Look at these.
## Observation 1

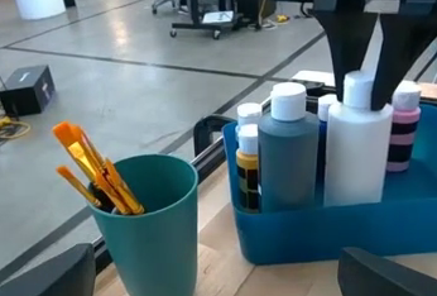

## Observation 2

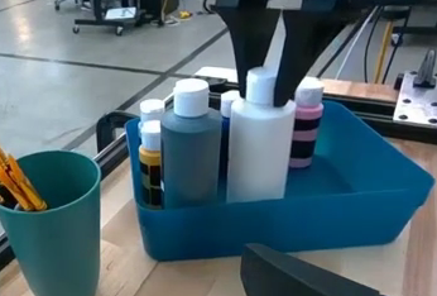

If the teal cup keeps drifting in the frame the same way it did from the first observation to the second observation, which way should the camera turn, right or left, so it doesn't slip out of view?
left
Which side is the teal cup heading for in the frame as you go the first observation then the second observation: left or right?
left
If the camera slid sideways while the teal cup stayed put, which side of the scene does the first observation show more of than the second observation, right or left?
left
